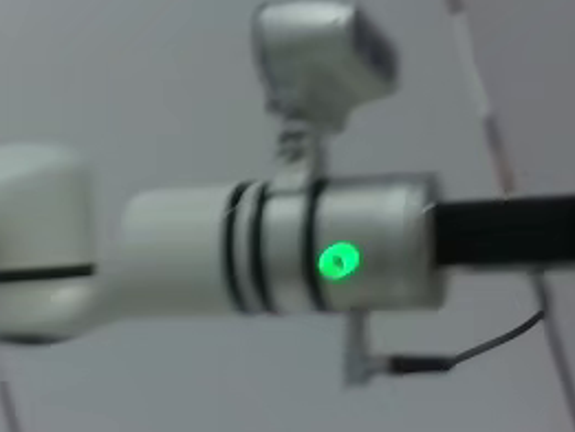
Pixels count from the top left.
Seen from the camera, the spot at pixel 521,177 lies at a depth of 39.1 inches.
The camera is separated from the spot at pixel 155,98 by 37.3 inches.
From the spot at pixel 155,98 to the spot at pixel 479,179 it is 9.9 inches.
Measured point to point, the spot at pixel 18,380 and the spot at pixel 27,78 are 8.3 inches apart.
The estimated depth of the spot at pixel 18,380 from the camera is 35.9 inches.
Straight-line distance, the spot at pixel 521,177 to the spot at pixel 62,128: 13.3 inches.
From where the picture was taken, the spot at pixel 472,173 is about 39.7 inches away.
